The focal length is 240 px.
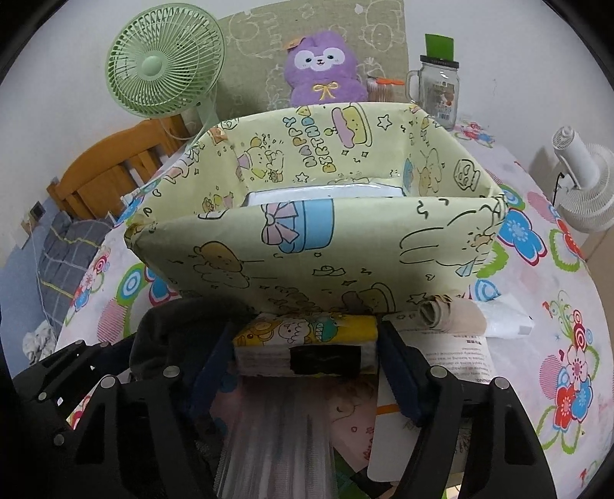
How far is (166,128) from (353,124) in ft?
1.741

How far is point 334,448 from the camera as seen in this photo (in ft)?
0.297

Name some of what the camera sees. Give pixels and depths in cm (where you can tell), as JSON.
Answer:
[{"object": "yellow cartoon tissue pack", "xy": [307, 344], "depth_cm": 10.5}, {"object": "white packet", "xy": [322, 192], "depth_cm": 22.9}, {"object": "paper booklet", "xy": [398, 441]}, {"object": "rolled beige cloth", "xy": [449, 315], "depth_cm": 10.6}]

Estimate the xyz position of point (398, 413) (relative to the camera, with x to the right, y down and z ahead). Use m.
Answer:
(0.038, 0.061, 0.076)

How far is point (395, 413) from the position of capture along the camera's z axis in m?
0.077

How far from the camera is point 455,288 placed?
121mm

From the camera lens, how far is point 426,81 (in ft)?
0.911

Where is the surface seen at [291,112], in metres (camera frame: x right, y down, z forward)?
(-0.013, -0.134, 0.180)

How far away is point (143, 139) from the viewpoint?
0.481 meters

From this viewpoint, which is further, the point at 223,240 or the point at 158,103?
the point at 158,103

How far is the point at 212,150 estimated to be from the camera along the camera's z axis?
0.184m

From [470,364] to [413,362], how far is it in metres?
0.044

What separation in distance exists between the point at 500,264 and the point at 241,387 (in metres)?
0.228

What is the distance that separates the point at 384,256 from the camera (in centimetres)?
9.9

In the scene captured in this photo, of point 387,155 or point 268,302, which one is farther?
point 387,155

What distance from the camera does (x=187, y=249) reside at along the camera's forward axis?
99 millimetres

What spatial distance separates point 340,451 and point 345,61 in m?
0.504

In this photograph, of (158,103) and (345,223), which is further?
(158,103)
